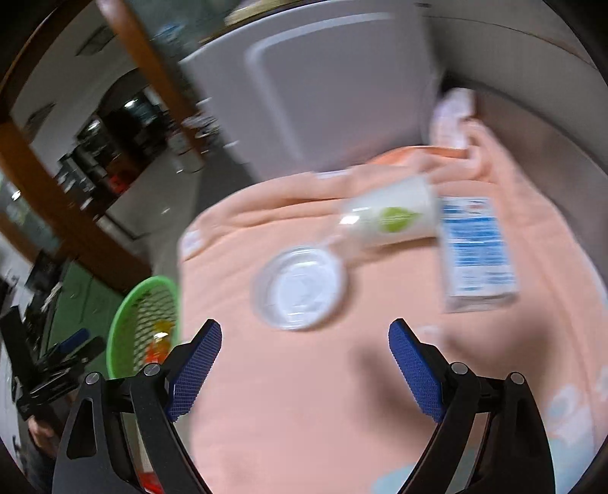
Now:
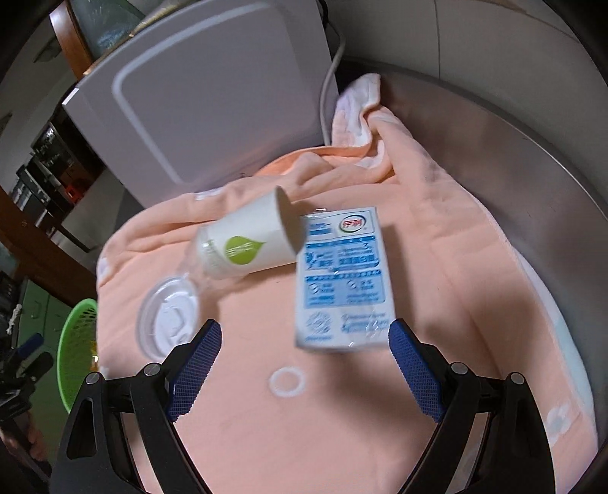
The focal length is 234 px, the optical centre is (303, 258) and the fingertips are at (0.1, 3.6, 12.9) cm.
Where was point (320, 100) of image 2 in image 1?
[423, 107]
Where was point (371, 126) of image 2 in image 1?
[469, 134]
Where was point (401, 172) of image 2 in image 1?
[498, 173]
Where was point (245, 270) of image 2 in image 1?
[391, 239]
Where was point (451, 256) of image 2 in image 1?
[535, 241]
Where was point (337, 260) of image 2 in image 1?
[472, 233]
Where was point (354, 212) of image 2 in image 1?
[475, 199]
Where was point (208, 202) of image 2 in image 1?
[335, 181]
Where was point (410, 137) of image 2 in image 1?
[503, 146]
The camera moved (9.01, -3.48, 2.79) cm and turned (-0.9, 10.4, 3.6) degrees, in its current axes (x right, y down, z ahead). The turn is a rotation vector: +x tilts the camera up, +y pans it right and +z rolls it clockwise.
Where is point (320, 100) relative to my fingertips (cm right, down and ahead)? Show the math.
In image 1: (423, 107)
Lens distortion: too large to triangulate
Depth by eye: about 23.8 cm
Right of the camera: about 2.1 cm
Down from the camera: about -19.3 cm
From the fingertips = (right, down, depth) - fingertips = (2.1, -19.3, 23.8) - (0.1, 3.6, 12.9) = (2.0, -22.9, 10.9) cm
Between the fingers? no
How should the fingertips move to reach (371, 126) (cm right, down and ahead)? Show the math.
In image 1: (469, 134)
Lens distortion: too large to triangulate
Depth by eye: about 22.8 cm
Right of the camera: about 7.8 cm
Down from the camera: about -15.1 cm
From the fingertips = (right, down, depth) - fingertips = (7.8, -15.1, 22.8) - (0.1, 3.6, 12.9) = (7.7, -18.7, 9.9) cm
Between the fingers? no
